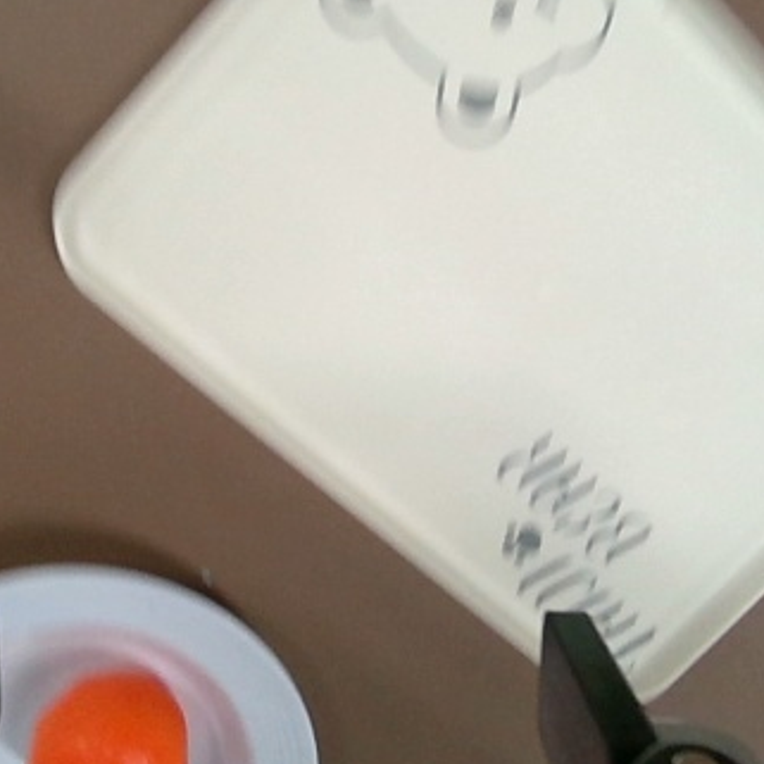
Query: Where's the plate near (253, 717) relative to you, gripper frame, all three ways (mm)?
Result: Left by 25 millimetres; down by 146 millimetres; forward by 246 millimetres
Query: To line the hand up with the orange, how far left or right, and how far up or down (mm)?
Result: Left by 84 millimetres; down by 152 millimetres
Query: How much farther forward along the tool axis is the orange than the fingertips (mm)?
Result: 219 millimetres
